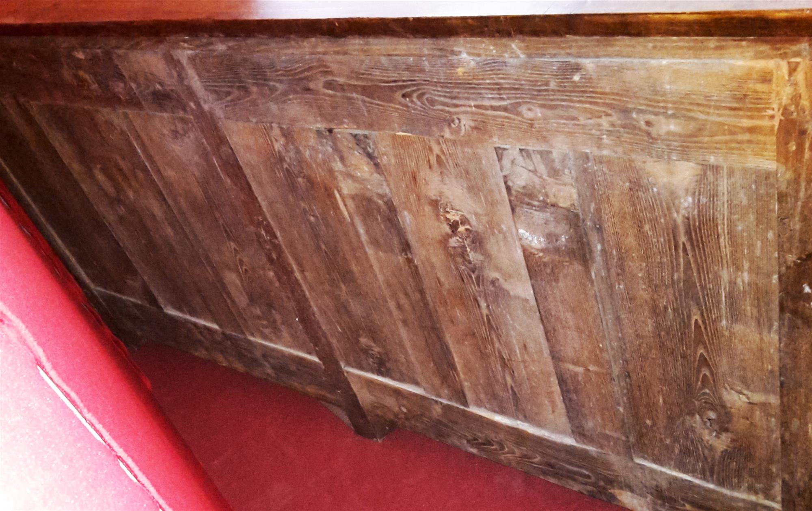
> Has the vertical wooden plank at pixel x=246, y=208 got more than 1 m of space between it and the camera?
Yes
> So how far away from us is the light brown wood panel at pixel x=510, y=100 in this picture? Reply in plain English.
It's roughly 1.56 m from the lens.
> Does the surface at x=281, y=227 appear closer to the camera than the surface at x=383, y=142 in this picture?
No
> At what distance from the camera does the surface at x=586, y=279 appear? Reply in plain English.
1.70 m.
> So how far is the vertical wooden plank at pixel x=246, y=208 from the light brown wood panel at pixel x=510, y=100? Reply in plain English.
Around 0.72 m, point to point.
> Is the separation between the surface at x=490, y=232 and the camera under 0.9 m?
No
